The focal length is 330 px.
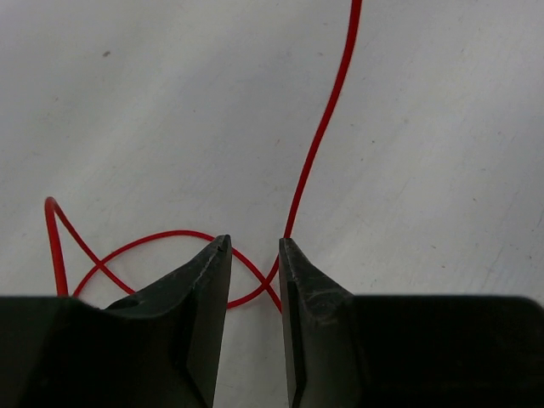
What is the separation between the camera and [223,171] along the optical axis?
0.207 m

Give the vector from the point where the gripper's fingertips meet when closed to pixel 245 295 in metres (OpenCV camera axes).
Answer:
(-0.005, 0.029, 0.024)

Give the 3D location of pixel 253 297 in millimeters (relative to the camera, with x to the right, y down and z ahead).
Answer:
(-6, 46, 172)

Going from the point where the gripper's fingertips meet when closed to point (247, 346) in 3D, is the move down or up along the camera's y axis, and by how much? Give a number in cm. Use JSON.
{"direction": "down", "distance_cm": 5.1}

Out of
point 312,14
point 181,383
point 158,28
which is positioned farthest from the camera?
point 158,28

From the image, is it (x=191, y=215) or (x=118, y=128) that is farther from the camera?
(x=118, y=128)

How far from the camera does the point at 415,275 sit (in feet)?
0.531

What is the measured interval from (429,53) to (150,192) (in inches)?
7.93

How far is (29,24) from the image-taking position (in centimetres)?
31.6

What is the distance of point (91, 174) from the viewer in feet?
0.741

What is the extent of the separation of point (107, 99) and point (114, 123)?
0.090 ft

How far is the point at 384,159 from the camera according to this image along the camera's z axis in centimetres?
19.0

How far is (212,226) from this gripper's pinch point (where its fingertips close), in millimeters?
51

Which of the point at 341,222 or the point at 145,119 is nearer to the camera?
the point at 341,222

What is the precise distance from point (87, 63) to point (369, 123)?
0.771 ft

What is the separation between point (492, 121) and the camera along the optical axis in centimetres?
18.7

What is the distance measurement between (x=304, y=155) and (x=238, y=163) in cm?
4.1

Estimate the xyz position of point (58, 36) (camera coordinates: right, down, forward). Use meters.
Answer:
(-0.188, -0.154, 0.299)

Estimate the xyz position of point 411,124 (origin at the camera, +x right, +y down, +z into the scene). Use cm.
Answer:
(8.6, -4.9, 19.6)

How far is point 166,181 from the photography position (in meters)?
0.212

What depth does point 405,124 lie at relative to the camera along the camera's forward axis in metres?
0.197

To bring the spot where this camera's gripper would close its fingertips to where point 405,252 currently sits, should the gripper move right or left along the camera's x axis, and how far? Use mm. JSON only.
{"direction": "right", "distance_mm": 76}

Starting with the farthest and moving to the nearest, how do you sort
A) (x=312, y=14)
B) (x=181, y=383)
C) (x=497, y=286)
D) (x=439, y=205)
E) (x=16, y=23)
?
(x=16, y=23)
(x=312, y=14)
(x=439, y=205)
(x=497, y=286)
(x=181, y=383)

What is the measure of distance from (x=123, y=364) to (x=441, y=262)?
15.4 centimetres

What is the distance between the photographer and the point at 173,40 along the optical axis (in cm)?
26.8

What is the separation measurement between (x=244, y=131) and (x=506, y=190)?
0.496 feet

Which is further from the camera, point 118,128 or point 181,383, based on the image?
point 118,128
